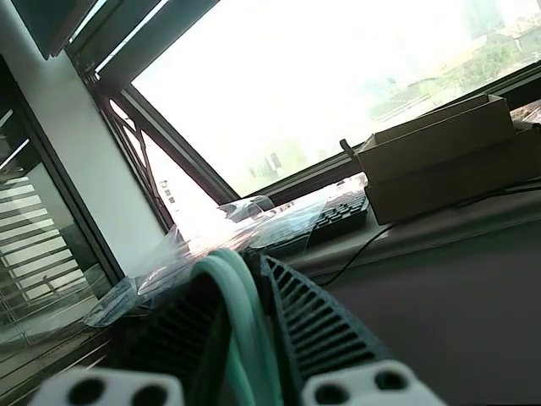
quick check: the strap at (242, 313) or the surface at (321, 273) closer to cam?
The strap at (242, 313) is closest.
From where this photo was taken, how far away is the surface at (505, 36)?
65.3 centimeters, roughly.
Identify whichever of the surface at (130, 94) and the keyboard at (339, 216) lies farther from the camera.
The farther one is the surface at (130, 94).
what is distance of the surface at (388, 315) to the camera
Depth: 47.8 centimeters.
Which object has the greater depth, the surface at (358, 226) or the surface at (295, 346)?
The surface at (358, 226), I'd say.
Compute the depth of the surface at (434, 249) in camera coordinates.
Its depth is about 41.0 centimeters.
